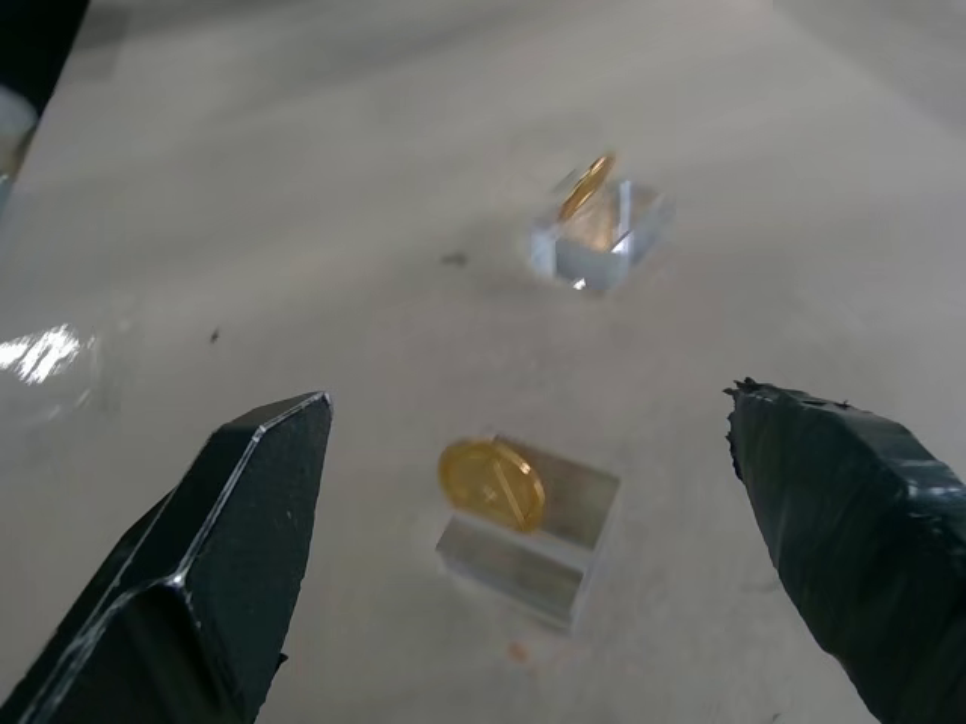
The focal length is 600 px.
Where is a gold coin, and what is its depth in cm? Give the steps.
Position in the image: (488, 481)
Opposite edges: (440, 461), (543, 500)
Span in pixels = sqrt((543 - 440)^2 + (500 - 461)^2) = 110 px
True span ≈ 2.4 cm
Depth = focal length * true span / span in pixels = 600 * 2.4 / 110 = 13.1 cm
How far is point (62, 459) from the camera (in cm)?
17.7
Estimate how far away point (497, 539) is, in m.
0.133
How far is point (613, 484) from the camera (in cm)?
14.1
